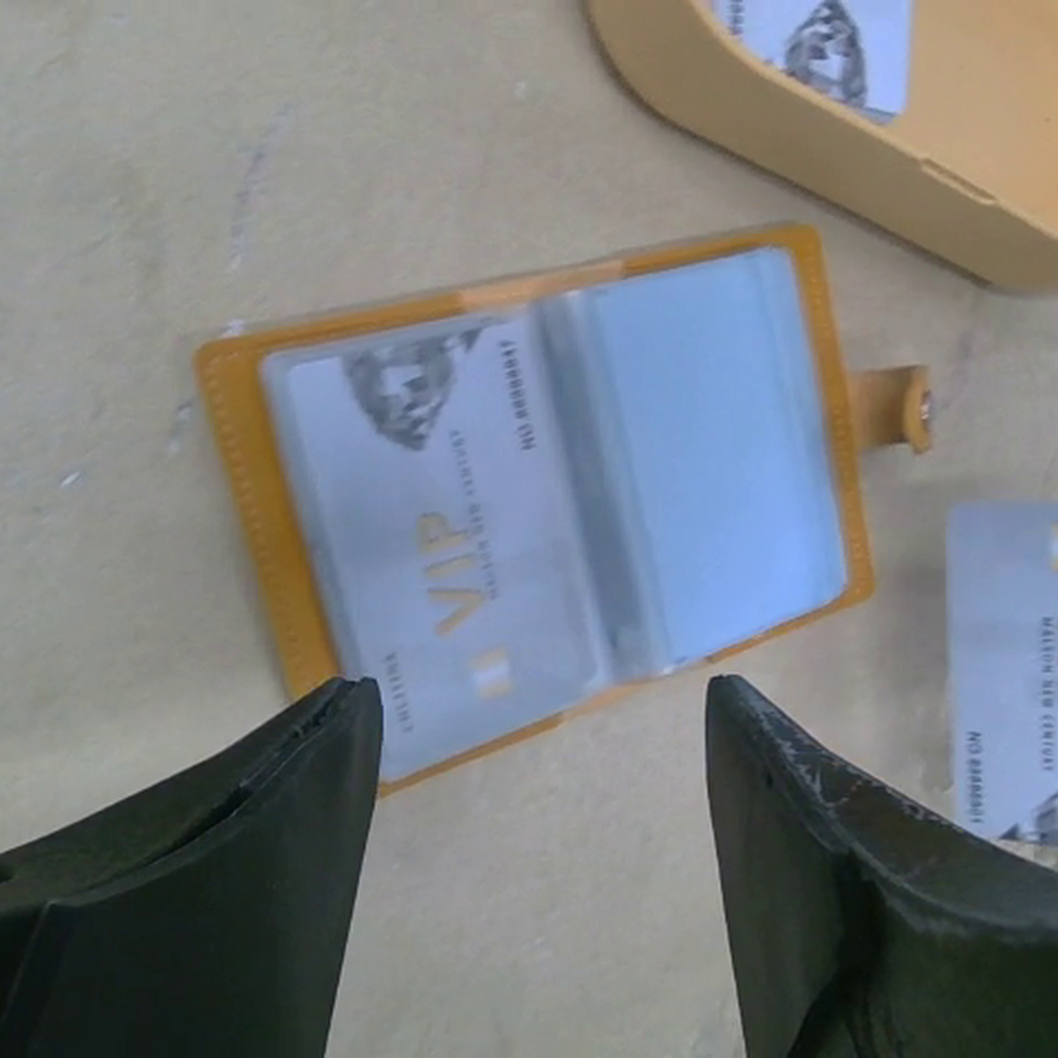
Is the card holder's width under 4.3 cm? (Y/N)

N

